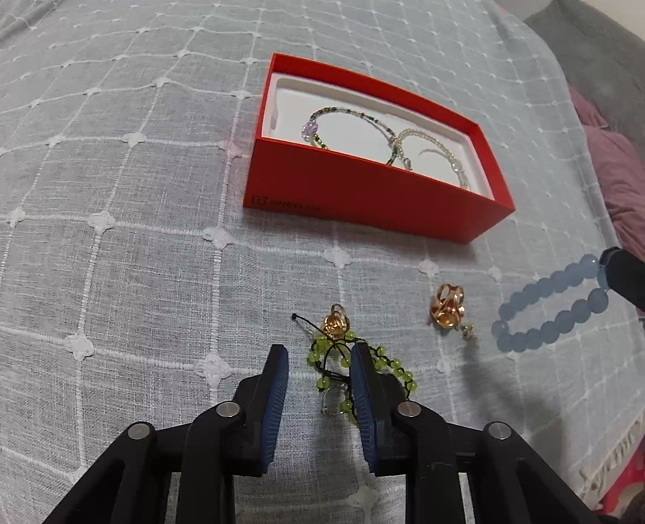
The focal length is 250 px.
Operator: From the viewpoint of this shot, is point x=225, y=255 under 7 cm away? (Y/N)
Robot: N.
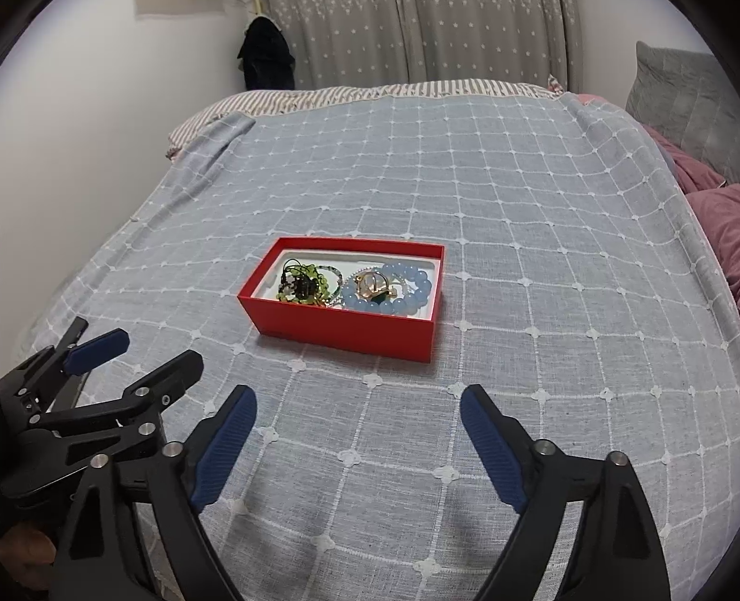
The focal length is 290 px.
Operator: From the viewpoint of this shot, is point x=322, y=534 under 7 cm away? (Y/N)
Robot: N.
